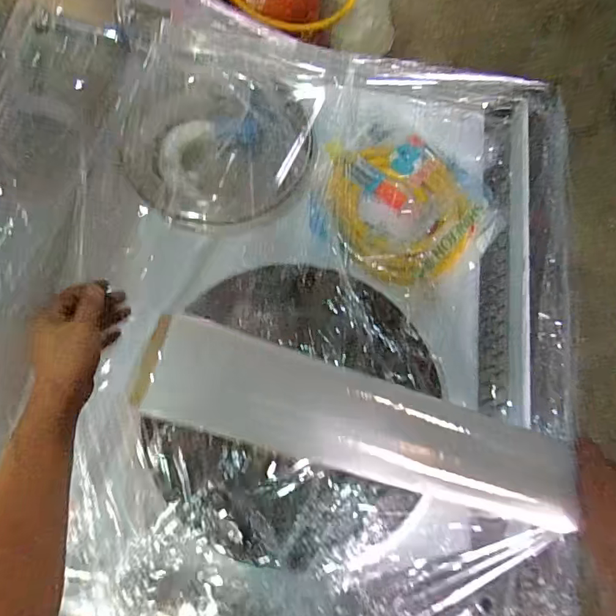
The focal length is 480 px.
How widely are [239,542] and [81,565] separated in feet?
0.598

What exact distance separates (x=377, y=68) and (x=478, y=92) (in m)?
0.185

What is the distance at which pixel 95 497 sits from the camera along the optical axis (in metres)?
0.556

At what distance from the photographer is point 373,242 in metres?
0.756

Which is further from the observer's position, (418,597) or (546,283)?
(546,283)

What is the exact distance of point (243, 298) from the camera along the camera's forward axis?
633mm

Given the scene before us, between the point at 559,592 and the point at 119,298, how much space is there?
0.638 m

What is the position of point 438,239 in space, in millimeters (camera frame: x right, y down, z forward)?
(203, -106, 744)

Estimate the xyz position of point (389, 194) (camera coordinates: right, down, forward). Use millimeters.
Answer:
(132, -183, 774)

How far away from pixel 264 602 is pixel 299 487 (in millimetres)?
140

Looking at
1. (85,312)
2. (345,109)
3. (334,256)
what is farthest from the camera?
(345,109)

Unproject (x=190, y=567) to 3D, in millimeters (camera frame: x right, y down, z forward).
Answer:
(-140, 310, 564)

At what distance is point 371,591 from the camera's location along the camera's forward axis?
1.844 feet

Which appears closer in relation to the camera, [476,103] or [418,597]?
[418,597]

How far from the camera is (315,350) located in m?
0.626

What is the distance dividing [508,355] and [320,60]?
579 millimetres

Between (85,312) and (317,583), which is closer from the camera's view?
(85,312)

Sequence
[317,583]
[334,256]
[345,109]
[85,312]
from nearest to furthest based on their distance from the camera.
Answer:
[85,312]
[317,583]
[334,256]
[345,109]

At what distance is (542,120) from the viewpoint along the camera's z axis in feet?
2.749

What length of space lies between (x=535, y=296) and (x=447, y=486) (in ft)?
1.065

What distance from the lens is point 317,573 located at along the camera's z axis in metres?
0.562

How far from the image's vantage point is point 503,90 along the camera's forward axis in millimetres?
848

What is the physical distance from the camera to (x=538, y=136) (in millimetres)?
832
